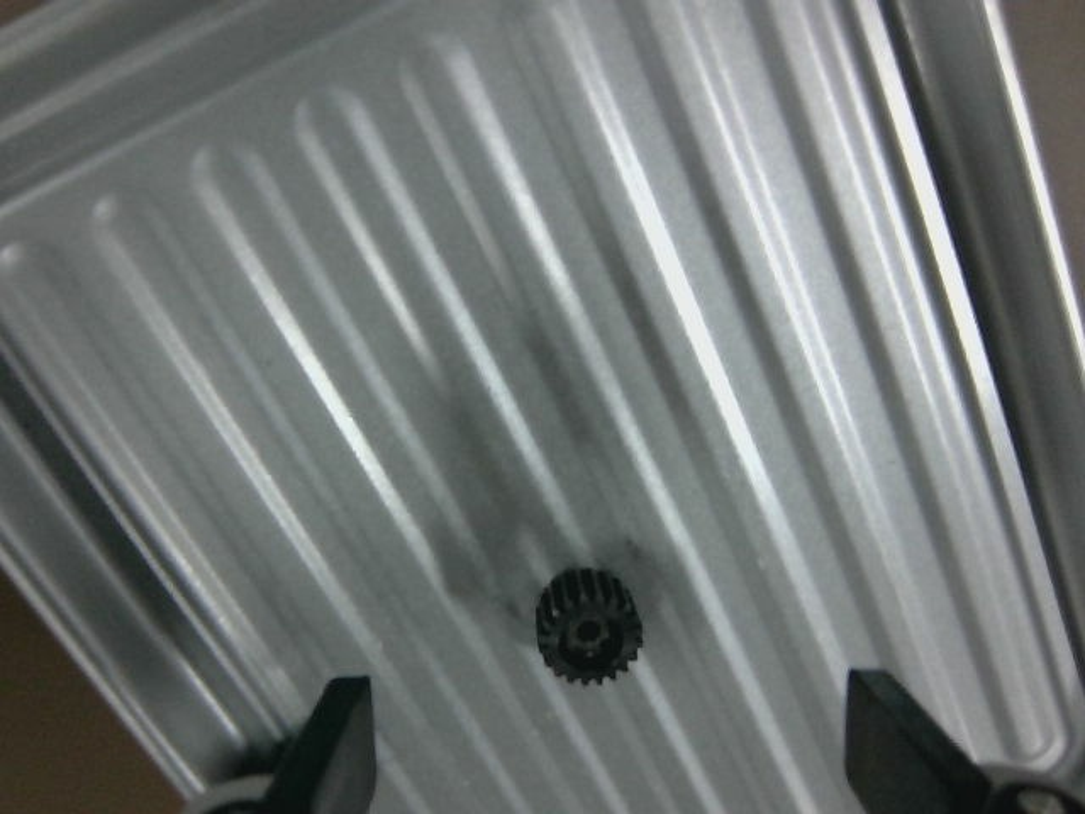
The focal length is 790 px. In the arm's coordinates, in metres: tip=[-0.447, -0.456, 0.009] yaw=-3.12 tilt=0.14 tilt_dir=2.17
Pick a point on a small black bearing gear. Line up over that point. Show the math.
Small black bearing gear: pixel (585, 628)
Going straight down, the gripper lands at: (601, 680)
Offset right in the picture ≈ -0.003 m
Offset up in the picture ≈ 0.009 m
Picture right, in the arm's axes = (cos(yaw), sin(yaw)) = (cos(-3.12), sin(-3.12)) = (-1.000, -0.022)
Picture up, in the arm's axes = (-sin(yaw), cos(yaw)) = (0.022, -1.000)
Move = offset right × picture right + offset up × picture up = -0.003 × (-1.000, -0.022) + 0.009 × (0.022, -1.000) = (0.003, -0.009) m
New position = tip + move = (-0.447, -0.456) + (0.003, -0.009) = (-0.444, -0.465) m
Distance to move = √(0.003² + (-0.009)²) = 0.009 m
Lined up to begin with (within 0.02 m)? 0.009 < 0.02, so yes
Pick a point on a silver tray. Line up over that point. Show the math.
Silver tray: pixel (711, 253)
Going straight down, the gripper lands at: (601, 680)
Offset right in the picture ≈ 0.023 m
Offset up in the picture ≈ 0.087 m
Picture right, in the arm's axes = (cos(yaw), sin(yaw)) = (cos(-3.12), sin(-3.12)) = (-1.000, -0.022)
Picture up, in the arm's axes = (-sin(yaw), cos(yaw)) = (0.022, -1.000)
Move = offset right × picture right + offset up × picture up = 0.023 × (-1.000, -0.022) + 0.087 × (0.022, -1.000) = (-0.021, -0.088) m
New position = tip + move = (-0.447, -0.456) + (-0.021, -0.088) = (-0.468, -0.544) m
Distance to move = √((-0.021)² + (-0.088)²) = 0.090 m
Lined up to begin with (within 0.02 m)? 0.090 ≥ 0.02, so no
